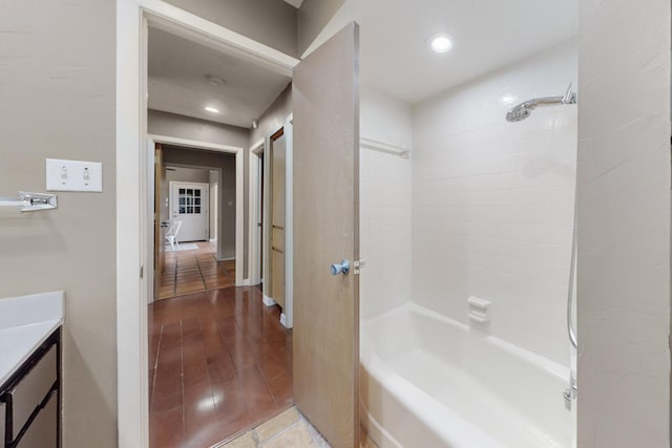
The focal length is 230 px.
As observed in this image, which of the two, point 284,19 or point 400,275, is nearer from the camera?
point 284,19

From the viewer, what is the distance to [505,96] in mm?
1548

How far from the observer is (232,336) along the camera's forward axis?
2186 mm

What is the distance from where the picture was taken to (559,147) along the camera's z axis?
1325 mm

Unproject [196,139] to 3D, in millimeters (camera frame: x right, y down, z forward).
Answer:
(-1951, -1192, 3258)

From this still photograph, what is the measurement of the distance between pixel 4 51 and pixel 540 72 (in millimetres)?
2457

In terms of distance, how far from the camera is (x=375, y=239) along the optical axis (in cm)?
188

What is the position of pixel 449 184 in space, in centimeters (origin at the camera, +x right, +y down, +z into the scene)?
(91, -32, 186)

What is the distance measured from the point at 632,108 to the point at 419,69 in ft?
5.24

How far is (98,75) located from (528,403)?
266 cm

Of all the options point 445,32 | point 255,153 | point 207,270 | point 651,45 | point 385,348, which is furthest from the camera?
point 207,270

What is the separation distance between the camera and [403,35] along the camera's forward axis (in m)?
1.32

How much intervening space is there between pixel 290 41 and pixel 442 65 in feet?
3.34

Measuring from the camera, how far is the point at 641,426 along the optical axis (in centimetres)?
31

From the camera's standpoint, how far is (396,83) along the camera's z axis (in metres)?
1.79

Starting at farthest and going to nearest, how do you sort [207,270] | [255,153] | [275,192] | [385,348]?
[207,270] > [255,153] > [275,192] > [385,348]

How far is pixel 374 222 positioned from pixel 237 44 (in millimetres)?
1432

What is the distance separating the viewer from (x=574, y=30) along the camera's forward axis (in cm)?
123

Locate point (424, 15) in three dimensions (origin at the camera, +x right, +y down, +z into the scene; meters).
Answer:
(0.45, -1.07, 1.19)

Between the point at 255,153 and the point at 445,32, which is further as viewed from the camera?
the point at 255,153

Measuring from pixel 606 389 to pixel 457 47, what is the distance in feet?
5.60

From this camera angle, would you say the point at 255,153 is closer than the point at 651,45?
No

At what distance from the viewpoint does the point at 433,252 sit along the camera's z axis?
1980 millimetres
